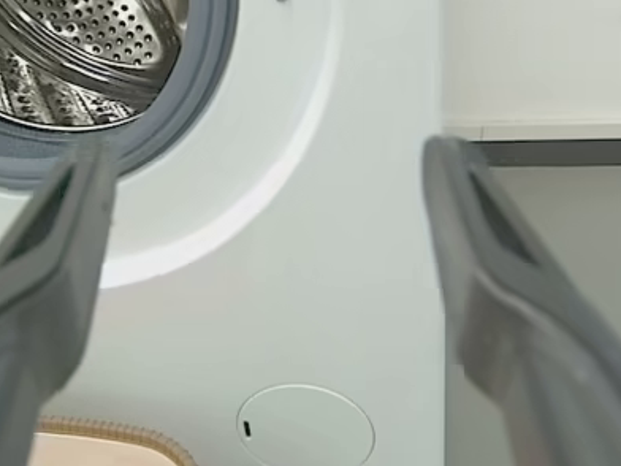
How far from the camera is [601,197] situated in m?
1.090

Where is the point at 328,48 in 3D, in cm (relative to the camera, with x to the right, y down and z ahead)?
(1.1, -11.8, 48.8)

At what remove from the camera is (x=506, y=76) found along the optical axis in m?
1.097

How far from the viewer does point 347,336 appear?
609mm

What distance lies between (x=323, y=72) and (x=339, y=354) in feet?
0.752

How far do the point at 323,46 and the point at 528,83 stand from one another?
0.679 m

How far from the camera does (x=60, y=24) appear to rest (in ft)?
2.853

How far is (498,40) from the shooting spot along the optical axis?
106.7cm

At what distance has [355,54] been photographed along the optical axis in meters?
0.477

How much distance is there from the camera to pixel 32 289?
0.084 m

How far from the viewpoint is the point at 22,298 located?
0.083m

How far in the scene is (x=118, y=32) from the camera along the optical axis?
0.894 metres

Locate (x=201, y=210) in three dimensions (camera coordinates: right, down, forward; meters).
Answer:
(-0.081, -0.018, 0.575)

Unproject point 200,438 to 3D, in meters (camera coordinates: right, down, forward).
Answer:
(-0.096, 0.172, 0.692)

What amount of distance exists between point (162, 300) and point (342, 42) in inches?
9.99

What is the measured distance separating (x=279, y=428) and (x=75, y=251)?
1.979 ft
